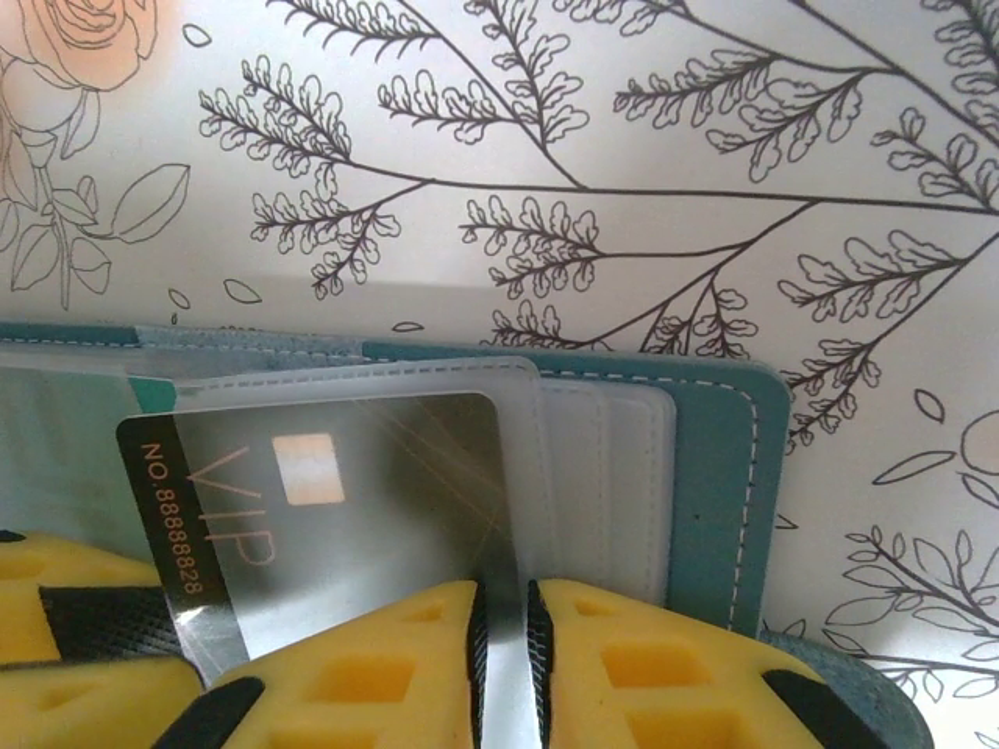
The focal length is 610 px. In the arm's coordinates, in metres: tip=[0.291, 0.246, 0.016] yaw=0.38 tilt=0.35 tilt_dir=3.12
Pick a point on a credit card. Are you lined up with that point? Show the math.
Credit card: pixel (361, 500)
Where the gripper would land: (511, 606)
Error right in the picture: about -0.020 m
Error up in the picture: about 0.020 m
Picture right, in the arm's axes = (cos(yaw), sin(yaw)) = (cos(0.38), sin(0.38)) = (0.929, 0.371)
Picture up, in the arm's axes = (-sin(yaw), cos(yaw)) = (-0.371, 0.929)
Move = error right * picture right + error up * picture up = -0.020 * (0.929, 0.371) + 0.020 * (-0.371, 0.929) = (-0.026, 0.011) m
Target = tip + move = (0.291, 0.246) + (-0.026, 0.011) = (0.265, 0.257) m
Length of the move = sqrt((-0.026)^2 + 0.011^2) = 0.028 m
Lined up (within 0.02 m)? 0.028 >= 0.02, so no
